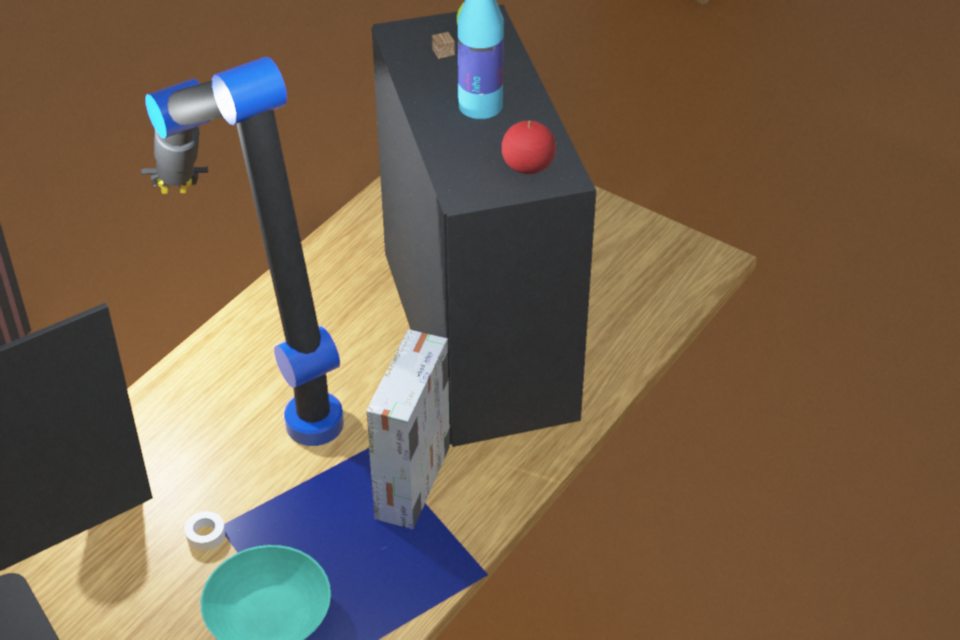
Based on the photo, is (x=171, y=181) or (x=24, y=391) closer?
(x=24, y=391)

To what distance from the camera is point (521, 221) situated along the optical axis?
2.01 m

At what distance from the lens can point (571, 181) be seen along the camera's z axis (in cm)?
201.9

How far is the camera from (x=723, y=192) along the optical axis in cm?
366.7

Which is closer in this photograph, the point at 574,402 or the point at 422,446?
the point at 422,446

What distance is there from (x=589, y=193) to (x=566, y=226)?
0.189 ft

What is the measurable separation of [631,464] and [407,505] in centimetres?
101.7

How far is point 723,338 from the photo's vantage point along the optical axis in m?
3.33

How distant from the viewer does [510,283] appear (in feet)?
6.83

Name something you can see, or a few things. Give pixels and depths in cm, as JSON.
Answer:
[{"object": "box", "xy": [409, 428], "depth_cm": 203.3}]

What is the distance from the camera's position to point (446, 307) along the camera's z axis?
208.9 centimetres

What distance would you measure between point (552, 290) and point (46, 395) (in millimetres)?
681

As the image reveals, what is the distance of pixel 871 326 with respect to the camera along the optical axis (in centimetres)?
335.0

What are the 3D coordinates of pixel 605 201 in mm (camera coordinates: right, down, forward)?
(216, -204, 2677)

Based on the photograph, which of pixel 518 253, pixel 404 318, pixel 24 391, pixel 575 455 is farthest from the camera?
pixel 404 318

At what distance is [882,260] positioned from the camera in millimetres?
3498

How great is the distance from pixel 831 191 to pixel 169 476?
78.03 inches

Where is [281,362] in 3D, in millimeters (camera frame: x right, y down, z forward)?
(-280, 60, 2203)
